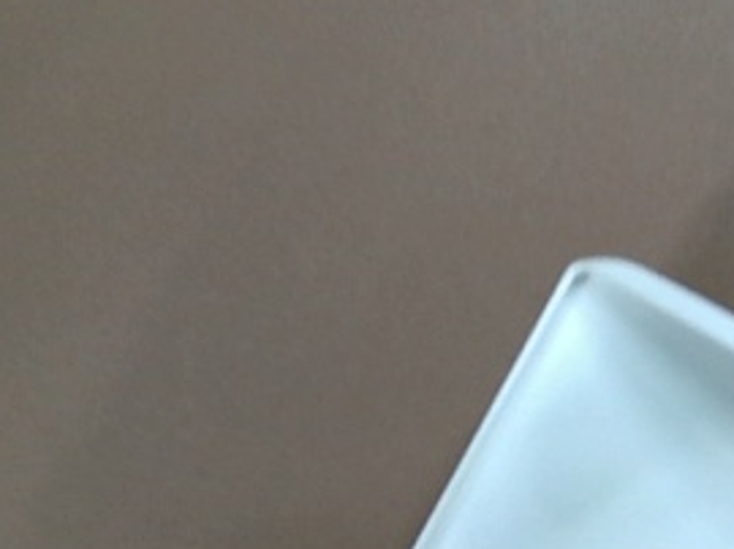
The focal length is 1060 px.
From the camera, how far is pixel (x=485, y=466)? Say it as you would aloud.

Eight inches.

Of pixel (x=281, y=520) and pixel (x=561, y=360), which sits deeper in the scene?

Pixel (x=281, y=520).

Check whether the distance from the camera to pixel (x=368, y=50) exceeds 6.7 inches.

Yep.

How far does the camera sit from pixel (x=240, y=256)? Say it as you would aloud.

Twelve inches.

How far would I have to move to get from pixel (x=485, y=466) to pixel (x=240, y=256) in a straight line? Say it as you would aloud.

Five inches.

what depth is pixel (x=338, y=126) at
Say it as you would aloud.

Twelve inches.

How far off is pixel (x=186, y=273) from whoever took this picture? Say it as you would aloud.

Twelve inches.

